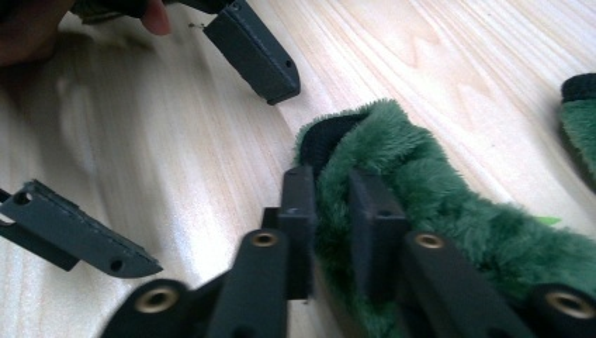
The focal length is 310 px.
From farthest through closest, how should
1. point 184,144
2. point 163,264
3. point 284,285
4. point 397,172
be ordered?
point 184,144 → point 163,264 → point 397,172 → point 284,285

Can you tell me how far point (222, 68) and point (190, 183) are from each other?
0.06 meters

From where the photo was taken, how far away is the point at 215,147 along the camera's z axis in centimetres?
12.9

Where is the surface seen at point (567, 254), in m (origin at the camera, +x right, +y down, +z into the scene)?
(0.056, 0.018, 0.063)

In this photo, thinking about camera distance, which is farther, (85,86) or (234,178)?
(85,86)

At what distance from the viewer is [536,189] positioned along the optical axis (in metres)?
0.12

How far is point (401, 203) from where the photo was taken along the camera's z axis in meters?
0.08

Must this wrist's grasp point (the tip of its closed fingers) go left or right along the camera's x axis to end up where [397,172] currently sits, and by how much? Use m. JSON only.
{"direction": "right", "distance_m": 0.019}

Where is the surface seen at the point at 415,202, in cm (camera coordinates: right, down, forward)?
(3.0, 0.9, 7.8)

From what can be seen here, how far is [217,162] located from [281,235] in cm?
6.8

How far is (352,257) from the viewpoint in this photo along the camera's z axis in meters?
0.08

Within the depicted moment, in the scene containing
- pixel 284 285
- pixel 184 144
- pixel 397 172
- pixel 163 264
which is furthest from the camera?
pixel 184 144

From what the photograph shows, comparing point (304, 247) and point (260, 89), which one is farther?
point (260, 89)

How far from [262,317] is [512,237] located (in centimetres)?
5.9

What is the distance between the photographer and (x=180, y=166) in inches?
4.88

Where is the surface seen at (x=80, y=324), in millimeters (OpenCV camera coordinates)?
(-69, 50, 97)

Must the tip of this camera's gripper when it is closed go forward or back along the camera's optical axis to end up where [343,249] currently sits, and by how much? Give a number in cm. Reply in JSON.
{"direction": "back", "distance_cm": 3.2}

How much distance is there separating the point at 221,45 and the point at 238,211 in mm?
67

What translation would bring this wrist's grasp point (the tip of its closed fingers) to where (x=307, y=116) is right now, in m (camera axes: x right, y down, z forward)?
(-0.005, -0.030, 0.025)

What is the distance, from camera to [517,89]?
5.75 inches

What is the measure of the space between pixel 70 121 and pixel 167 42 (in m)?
0.06

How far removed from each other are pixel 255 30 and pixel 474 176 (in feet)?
0.34

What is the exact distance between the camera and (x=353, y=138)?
0.295 feet

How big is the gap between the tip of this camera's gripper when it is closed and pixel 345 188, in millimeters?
27

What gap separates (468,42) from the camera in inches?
6.34

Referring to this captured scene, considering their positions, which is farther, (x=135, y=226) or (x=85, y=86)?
(x=85, y=86)

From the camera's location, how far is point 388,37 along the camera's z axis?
6.38 inches
